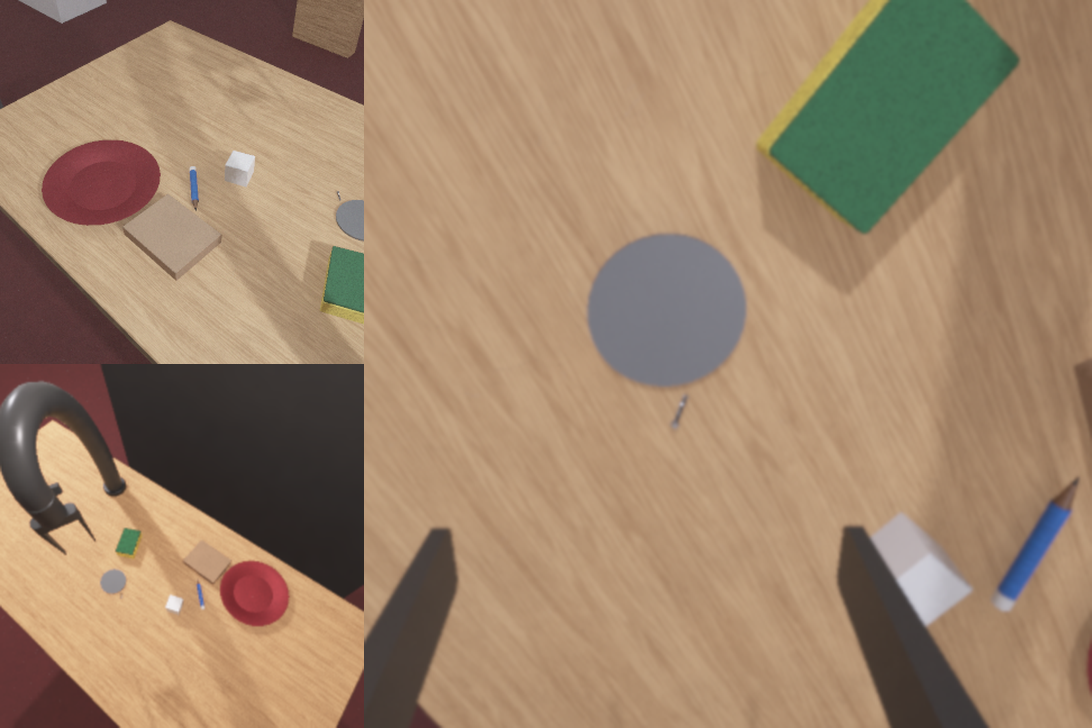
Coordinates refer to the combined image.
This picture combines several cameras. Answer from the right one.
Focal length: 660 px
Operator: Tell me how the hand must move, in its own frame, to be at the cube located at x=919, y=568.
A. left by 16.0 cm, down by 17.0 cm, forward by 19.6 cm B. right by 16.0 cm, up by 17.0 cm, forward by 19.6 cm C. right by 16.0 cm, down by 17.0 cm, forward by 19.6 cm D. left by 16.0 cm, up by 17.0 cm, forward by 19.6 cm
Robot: C. right by 16.0 cm, down by 17.0 cm, forward by 19.6 cm
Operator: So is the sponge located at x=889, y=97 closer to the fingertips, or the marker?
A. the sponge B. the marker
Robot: A. the sponge
